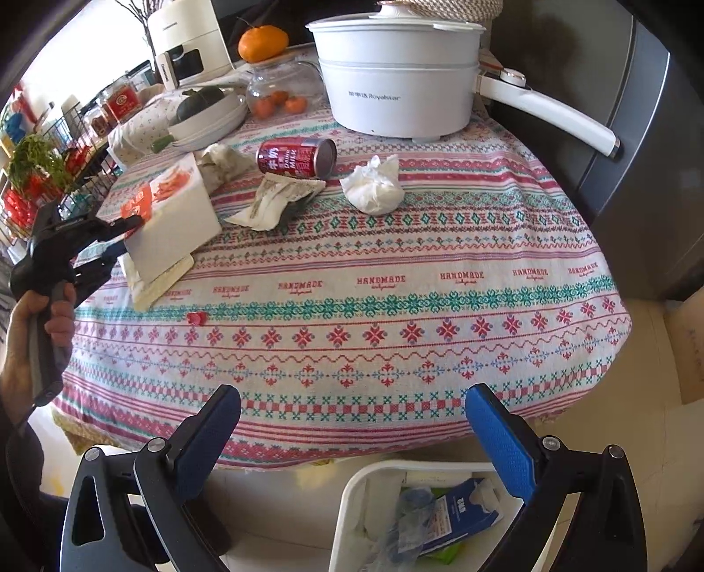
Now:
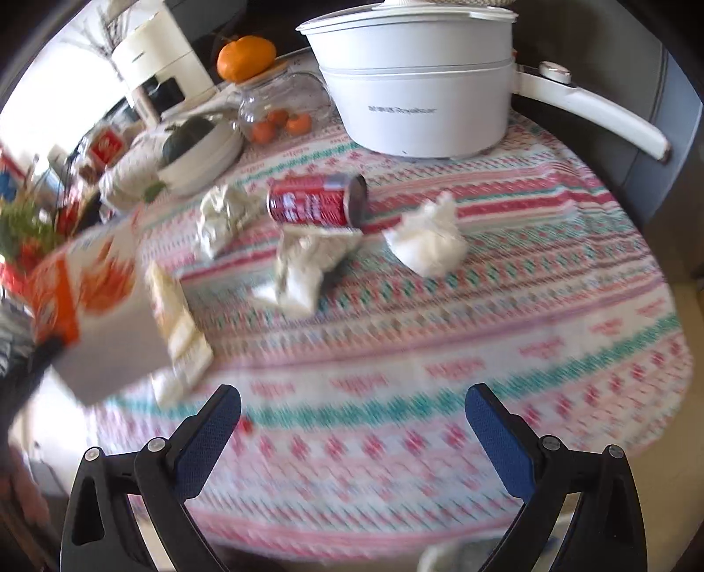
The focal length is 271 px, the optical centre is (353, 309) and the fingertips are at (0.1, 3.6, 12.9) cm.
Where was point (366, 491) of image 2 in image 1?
[291, 378]
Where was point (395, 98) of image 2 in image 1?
[369, 87]
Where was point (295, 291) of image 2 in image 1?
[264, 214]
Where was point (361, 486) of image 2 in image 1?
[287, 373]
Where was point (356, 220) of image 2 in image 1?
[323, 175]
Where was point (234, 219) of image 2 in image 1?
[226, 171]
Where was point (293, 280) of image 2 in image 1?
[264, 207]
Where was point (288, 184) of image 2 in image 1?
[275, 142]
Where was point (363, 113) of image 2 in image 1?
[344, 96]
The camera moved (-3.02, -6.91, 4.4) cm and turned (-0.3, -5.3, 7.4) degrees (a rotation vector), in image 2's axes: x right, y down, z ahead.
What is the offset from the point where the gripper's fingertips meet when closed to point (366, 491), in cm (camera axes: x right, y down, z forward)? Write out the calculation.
Same point in image 1: (291, 378)
Lens distortion: too large to triangulate
Depth ≈ 15.5 cm
Right of the camera ≈ 0.9 cm
Down from the camera ≈ 12.5 cm
Offset = (right, down, depth) − fingertips = (0.9, 12.5, 15.5) − (0.1, 3.6, 12.9) = (0.8, 8.9, 2.6) cm
Between the fingers? no
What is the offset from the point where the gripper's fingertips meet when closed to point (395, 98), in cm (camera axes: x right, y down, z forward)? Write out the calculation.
Same point in image 1: (369, 87)
Lens distortion: too large to triangulate
Depth ≈ 18.7 cm
Right of the camera ≈ 3.7 cm
Down from the camera ≈ -18.9 cm
Offset = (right, down, depth) − fingertips = (3.7, -18.9, 18.7) − (0.1, 3.6, 12.9) = (3.6, -22.5, 5.8) cm
Between the fingers? no
